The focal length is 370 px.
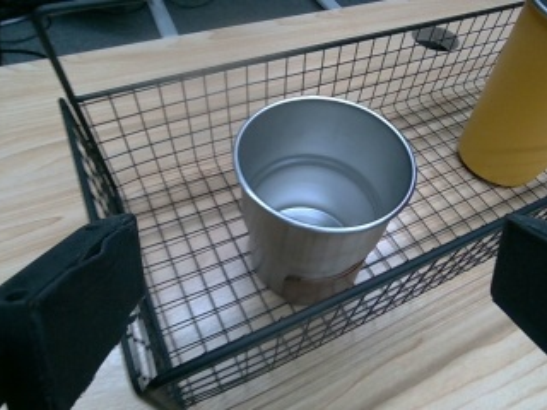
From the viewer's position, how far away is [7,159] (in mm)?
259

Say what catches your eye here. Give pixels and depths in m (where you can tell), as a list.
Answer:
- steel cup (323, 195): 0.232 m
- tall cup (544, 94): 0.200 m
- wire basket (101, 181)

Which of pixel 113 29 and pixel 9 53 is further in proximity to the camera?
pixel 113 29

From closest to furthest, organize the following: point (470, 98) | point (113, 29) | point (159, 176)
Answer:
point (159, 176) < point (470, 98) < point (113, 29)

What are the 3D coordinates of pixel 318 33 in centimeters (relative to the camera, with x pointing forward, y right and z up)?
(37.5, 4.6, 17.4)

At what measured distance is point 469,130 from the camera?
0.861 feet

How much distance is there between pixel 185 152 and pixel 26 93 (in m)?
0.150

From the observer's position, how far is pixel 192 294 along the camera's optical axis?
208mm

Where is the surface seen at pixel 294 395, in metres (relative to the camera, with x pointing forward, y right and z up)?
(0.182, 0.011, -0.094)

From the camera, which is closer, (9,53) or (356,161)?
(356,161)

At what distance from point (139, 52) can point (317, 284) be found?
11.04 inches

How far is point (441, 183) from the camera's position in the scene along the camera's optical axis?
0.264m

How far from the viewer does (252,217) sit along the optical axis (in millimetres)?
158

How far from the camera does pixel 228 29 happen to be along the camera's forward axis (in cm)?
37.0

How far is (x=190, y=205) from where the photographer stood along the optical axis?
0.794ft

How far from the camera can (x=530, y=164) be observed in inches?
9.43

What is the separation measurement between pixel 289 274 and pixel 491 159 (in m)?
0.173

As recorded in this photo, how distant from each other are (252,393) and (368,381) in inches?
2.32
